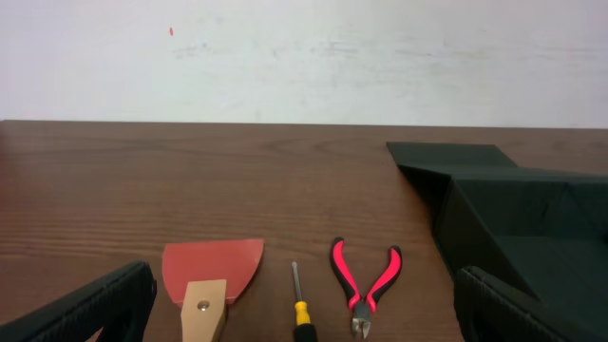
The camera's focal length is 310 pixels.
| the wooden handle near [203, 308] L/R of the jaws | left |
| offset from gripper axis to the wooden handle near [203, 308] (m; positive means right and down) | (-0.085, 0.143) |
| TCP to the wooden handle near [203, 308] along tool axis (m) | 0.109 |
